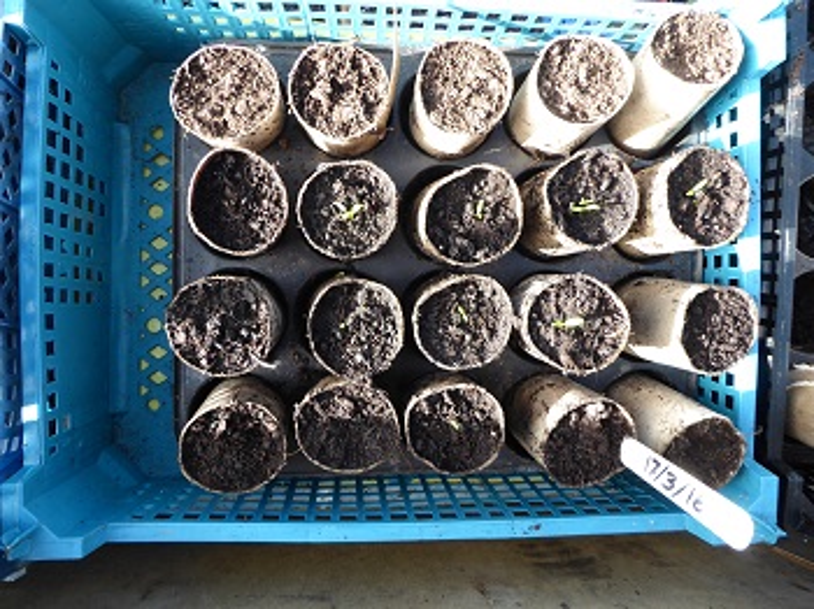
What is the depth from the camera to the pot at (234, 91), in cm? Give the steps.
Edge pixels: (168, 98), (283, 98)
True size across the view ≈ 6.0 cm
Apparent size = 283 − 168 = 115 px
Focal length ≈ 590 px
Distance from the camera = focal length × true size / apparent size = 590 × 6.0 / 115 = 30.8 cm
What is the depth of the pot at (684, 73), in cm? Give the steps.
Edge pixels: (728, 19), (612, 138)
True size across the view ≈ 9.3 cm
Apparent size = √((728 − 612)² + (138 − 19)²) = 166 px
Distance from the camera = focal length × true size / apparent size = 590 × 9.3 / 166 = 33.1 cm
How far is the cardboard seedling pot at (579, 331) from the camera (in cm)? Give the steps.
Edge pixels: (515, 325), (631, 326)
True size across the view ≈ 6.3 cm
Apparent size = √((631 − 515)² + (326 − 325)²) = 116 px
Distance from the camera = focal length × true size / apparent size = 590 × 6.3 / 116 = 32.0 cm
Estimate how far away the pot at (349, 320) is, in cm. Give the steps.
Edge pixels: (353, 275), (353, 377)
True size across the view ≈ 5.3 cm
Apparent size = 377 − 275 = 102 px
Distance from the camera = focal length × true size / apparent size = 590 × 5.3 / 102 = 30.7 cm
